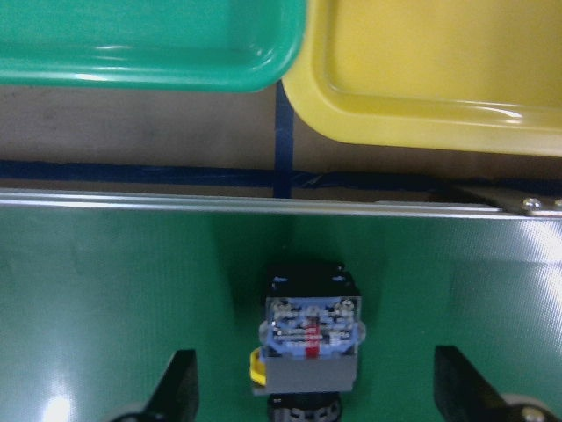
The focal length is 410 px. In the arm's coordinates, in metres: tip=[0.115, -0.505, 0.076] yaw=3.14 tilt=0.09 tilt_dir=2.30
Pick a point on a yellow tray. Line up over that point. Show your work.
Yellow tray: pixel (424, 74)
Where the gripper would land: (312, 358)
Error right in the image ≈ 0.069 m
Error up in the image ≈ 0.117 m
Image right, in the arm's axes = (cos(yaw), sin(yaw)) = (cos(3.14), sin(3.14)) = (-1.000, 0.002)
Image up, in the arm's axes = (-sin(yaw), cos(yaw)) = (-0.002, -1.000)
Move = error right × image right + error up × image up = 0.069 × (-1.000, 0.002) + 0.117 × (-0.002, -1.000) = (-0.069, -0.117) m
Target = tip + move = (0.115, -0.505) + (-0.069, -0.117) = (0.046, -0.622) m
Length of the move = √((-0.069)² + (-0.117)²) = 0.136 m
Lined up to begin with (within 0.02 m)? 0.136 ≥ 0.02, so no
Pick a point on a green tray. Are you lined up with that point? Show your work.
Green tray: pixel (162, 44)
Where the gripper would land: (312, 358)
Error right in the image ≈ -0.063 m
Error up in the image ≈ 0.132 m
Image right, in the arm's axes = (cos(yaw), sin(yaw)) = (cos(3.14), sin(3.14)) = (-1.000, 0.002)
Image up, in the arm's axes = (-sin(yaw), cos(yaw)) = (-0.002, -1.000)
Move = error right × image right + error up × image up = -0.063 × (-1.000, 0.002) + 0.132 × (-0.002, -1.000) = (0.063, -0.132) m
Target = tip + move = (0.115, -0.505) + (0.063, -0.132) = (0.178, -0.637) m
Length of the move = √(0.063² + (-0.132)²) = 0.146 m
Lined up (within 0.02 m)? 0.146 ≥ 0.02, so no
